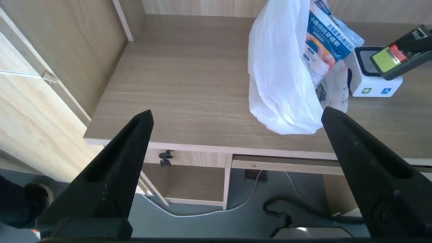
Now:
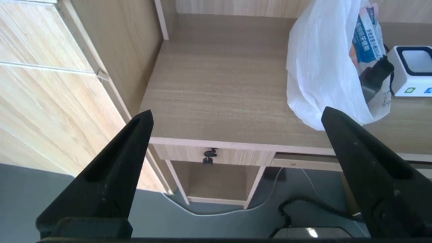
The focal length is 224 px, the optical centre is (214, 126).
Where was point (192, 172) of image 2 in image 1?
[169, 174]
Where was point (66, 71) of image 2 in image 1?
[11, 74]
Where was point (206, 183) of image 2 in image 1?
[185, 184]
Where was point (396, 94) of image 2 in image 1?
[354, 95]
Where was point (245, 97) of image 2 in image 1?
[202, 98]
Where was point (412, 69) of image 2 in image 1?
[368, 69]
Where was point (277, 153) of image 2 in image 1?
[234, 155]
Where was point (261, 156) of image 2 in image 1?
[219, 158]
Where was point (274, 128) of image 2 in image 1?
[227, 129]
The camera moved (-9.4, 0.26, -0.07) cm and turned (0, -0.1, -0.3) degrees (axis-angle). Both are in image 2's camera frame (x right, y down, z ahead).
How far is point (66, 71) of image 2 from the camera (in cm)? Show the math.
Same point in image 1: (11, 74)
Lens distortion: small
Without the rotation = (11, 74) rotated by (0, 0.1, 0.3) degrees = (12, 73)
Parallax in x = 12 − 66 = -54 px
Pixels from centre = 12 − 214 = -202 px
Depth = (focal length × move right − pixels from centre × move ahead) / parallax = (224 × (-9.4) − (-202) × (-0.07)) / (-54) = (-2105.6 − 14.14) / (-54) = -2119.74 / (-54) = 39.3 cm
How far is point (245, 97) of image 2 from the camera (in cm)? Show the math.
Same point in image 1: (202, 98)
Lens distortion: small
Without the rotation = (202, 98) rotated by (0, 0.1, 0.3) degrees = (203, 98)
Parallax in x = 203 − 245 = -42 px
Pixels from centre = 203 − 214 = -11 px
Depth = (focal length × move right − pixels from centre × move ahead) / parallax = (224 × (-9.4) − (-11) × (-0.07)) / (-42) = (-2105.6 − 0.77) / (-42) = -2106.37 / (-42) = 50.2 cm
